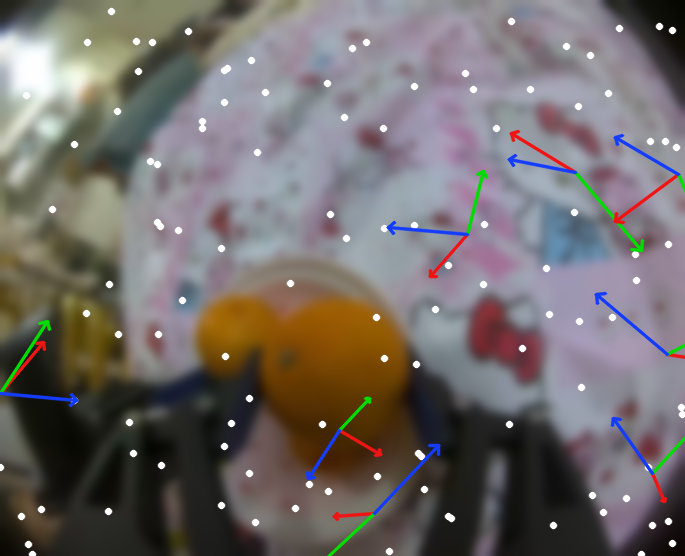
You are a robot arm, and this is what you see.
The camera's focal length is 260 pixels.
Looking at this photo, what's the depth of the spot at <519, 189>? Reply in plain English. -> The spot at <519, 189> sits 12.0 cm from the camera.
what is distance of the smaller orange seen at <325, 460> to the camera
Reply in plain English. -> The smaller orange seen at <325, 460> appears at a camera distance of 11.6 cm.
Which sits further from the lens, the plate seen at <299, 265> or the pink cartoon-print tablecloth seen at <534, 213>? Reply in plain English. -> In terms of distance to the camera, between the pink cartoon-print tablecloth seen at <534, 213> and the plate seen at <299, 265> the larger belongs to the plate.
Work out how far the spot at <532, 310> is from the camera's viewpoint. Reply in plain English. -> The range from the camera to the spot at <532, 310> is 9.9 cm.
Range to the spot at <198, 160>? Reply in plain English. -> The spot at <198, 160> is at a depth of 32.3 cm.
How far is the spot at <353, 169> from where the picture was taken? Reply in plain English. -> In camera coordinates, the spot at <353, 169> has a depth of 18.1 cm.
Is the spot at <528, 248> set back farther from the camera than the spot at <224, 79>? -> Nope
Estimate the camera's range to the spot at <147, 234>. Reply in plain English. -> Judging by eye, the spot at <147, 234> is 34.8 cm from the camera.
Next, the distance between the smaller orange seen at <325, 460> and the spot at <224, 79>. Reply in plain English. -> The actual distance between the smaller orange seen at <325, 460> and the spot at <224, 79> is close to 56.1 cm.
